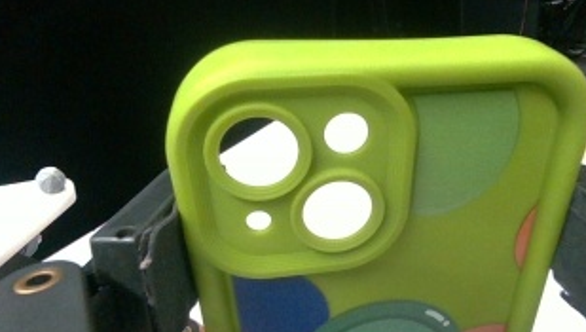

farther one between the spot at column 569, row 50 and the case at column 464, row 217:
spot at column 569, row 50
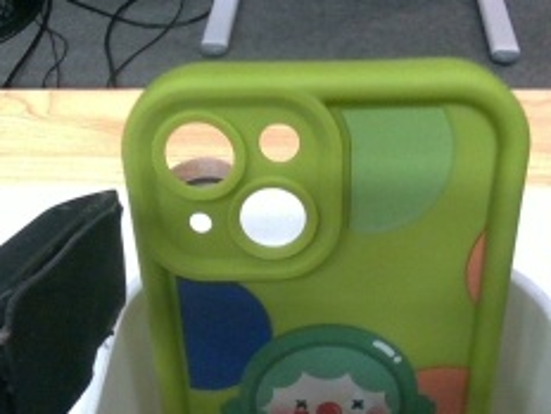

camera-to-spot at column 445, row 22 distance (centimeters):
143.1
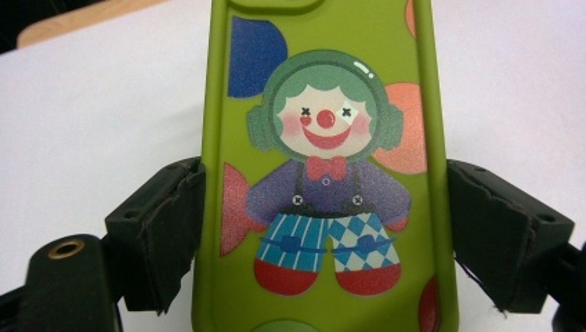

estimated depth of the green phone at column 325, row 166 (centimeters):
8.4
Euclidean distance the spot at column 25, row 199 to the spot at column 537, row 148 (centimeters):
30.1
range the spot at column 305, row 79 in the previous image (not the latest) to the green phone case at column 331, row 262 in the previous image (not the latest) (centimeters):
3.8
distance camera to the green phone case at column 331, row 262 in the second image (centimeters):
10.7
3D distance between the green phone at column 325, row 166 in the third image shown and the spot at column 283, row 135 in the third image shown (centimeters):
1.5
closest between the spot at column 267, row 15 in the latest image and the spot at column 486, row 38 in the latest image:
spot at column 267, row 15 in the latest image
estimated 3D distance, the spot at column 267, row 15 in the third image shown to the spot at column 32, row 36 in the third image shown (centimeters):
38.2
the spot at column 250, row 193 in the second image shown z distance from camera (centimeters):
9.0
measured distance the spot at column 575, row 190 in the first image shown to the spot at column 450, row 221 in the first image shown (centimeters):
2.5
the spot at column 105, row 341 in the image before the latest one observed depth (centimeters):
8.7
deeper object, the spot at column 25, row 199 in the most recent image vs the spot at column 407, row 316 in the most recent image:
spot at column 25, row 199 in the most recent image
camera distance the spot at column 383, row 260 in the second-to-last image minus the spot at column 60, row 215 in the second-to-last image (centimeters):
2.4
